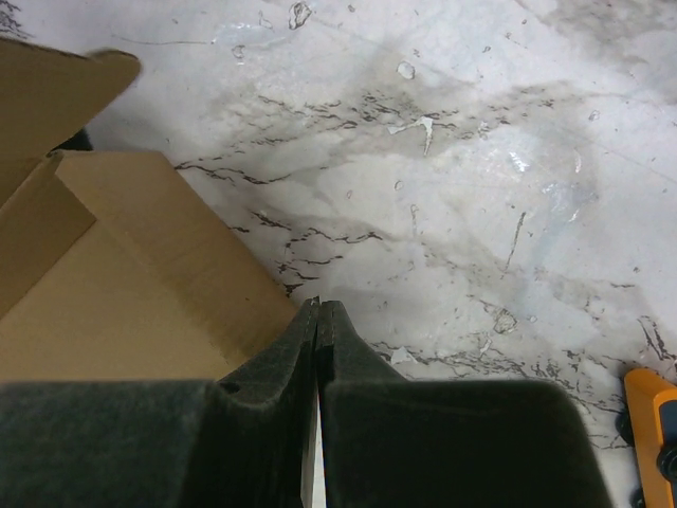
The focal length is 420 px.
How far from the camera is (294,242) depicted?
16.4cm

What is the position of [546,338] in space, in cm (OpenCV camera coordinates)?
(8.1, 3.2, 16.3)

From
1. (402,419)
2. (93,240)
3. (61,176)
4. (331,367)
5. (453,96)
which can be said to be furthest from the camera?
(93,240)

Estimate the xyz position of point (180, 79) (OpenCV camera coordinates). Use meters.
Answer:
(-0.059, -0.065, 0.152)

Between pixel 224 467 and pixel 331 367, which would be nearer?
pixel 224 467

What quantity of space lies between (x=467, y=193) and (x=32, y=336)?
196 mm

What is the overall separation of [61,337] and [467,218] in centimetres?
17.9

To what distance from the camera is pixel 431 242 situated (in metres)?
0.158

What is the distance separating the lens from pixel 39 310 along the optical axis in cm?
17.9

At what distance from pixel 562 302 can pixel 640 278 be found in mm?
29

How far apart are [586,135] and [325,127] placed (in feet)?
0.300

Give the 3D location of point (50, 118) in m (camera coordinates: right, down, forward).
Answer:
(-0.077, -0.037, 0.110)

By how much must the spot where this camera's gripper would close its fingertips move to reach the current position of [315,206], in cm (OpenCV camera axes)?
(-0.3, -3.7, 1.0)

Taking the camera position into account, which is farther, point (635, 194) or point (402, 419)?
point (635, 194)

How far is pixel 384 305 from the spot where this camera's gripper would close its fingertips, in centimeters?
3.0

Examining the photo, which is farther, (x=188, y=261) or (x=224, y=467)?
(x=188, y=261)

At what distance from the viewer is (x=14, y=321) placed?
184 mm

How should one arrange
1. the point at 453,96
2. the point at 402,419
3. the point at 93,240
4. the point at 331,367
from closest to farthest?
1. the point at 402,419
2. the point at 331,367
3. the point at 453,96
4. the point at 93,240

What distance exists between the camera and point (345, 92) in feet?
0.484

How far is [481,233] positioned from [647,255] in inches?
2.40

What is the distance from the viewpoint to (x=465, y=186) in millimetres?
152

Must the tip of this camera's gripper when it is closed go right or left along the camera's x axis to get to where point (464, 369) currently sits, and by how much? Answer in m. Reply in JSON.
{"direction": "right", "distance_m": 0.058}

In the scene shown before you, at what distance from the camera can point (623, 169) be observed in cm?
14.5

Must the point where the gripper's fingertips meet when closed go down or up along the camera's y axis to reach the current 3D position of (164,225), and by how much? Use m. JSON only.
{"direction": "up", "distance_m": 0.028}

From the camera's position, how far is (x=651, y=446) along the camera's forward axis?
15.3 cm

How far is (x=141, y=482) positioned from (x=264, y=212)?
138mm

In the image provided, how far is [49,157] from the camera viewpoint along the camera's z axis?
0.118m
